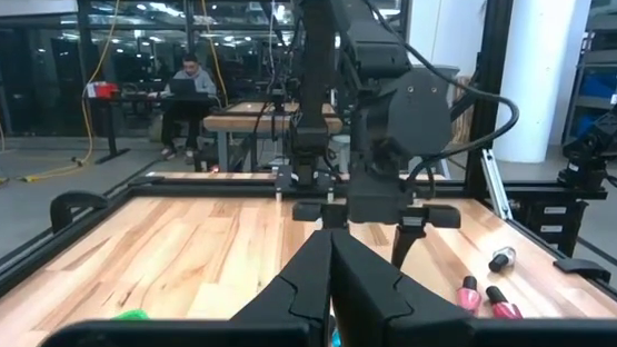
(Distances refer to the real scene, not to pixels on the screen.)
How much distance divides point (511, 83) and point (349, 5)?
12.218ft

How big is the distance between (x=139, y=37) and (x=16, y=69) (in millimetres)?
1439

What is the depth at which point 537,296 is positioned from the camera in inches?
17.36

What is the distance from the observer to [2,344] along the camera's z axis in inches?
13.34

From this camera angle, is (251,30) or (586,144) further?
(251,30)

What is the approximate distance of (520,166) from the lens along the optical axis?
3613 millimetres

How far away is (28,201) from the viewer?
302.9 centimetres

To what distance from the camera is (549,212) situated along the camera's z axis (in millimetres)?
821

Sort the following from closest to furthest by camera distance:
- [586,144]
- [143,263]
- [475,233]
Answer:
[143,263]
[475,233]
[586,144]

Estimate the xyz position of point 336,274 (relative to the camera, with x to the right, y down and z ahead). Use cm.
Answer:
(0.7, 2.5, 8.8)

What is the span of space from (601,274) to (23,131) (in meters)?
5.244

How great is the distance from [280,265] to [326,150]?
30.9cm

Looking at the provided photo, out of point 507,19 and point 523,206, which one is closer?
point 507,19

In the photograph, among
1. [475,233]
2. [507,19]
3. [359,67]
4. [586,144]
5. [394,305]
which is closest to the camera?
[394,305]

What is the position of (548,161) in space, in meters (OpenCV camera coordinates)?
(2.481, -0.120, 3.758)

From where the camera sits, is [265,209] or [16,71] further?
[16,71]

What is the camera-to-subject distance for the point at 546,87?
3.508 meters

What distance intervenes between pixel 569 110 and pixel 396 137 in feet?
15.473

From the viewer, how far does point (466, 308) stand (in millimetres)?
407

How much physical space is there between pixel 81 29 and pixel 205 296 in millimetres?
4612

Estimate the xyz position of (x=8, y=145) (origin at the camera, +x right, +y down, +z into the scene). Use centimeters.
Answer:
(-356.4, -33.6, 413.2)

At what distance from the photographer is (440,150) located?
33.6cm

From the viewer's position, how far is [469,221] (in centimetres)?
66.5
